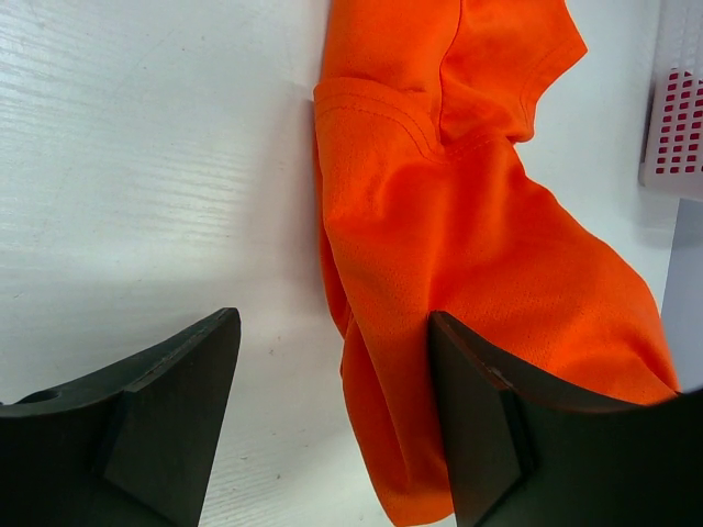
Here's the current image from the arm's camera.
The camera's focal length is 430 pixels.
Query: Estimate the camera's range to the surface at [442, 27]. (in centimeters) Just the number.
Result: 21.0
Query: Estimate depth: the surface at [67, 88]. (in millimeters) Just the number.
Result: 143
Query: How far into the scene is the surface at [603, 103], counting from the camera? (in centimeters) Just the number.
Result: 38.9
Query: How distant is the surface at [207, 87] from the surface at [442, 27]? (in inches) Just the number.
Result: 4.7
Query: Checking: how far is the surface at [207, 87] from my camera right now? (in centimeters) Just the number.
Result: 17.2
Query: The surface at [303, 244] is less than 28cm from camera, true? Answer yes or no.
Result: yes
